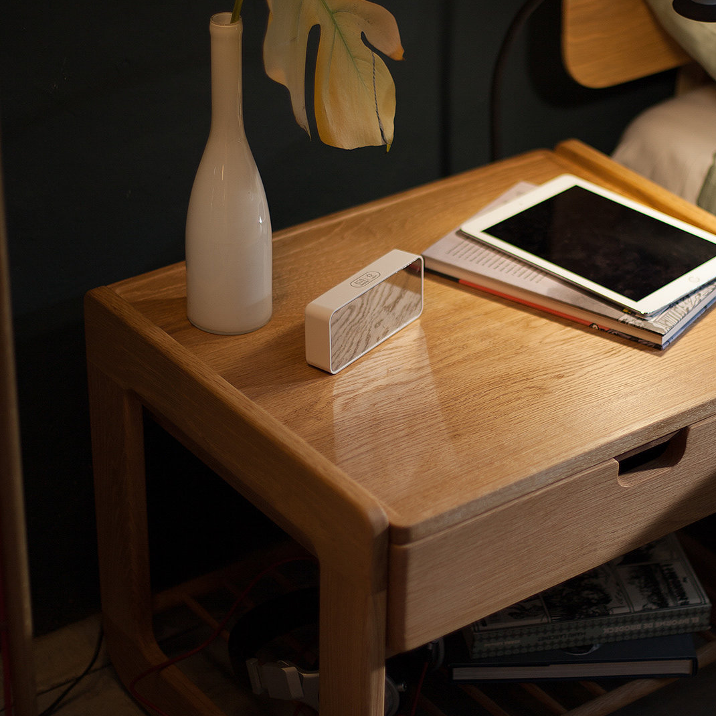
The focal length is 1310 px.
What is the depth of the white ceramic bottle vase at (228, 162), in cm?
122.8
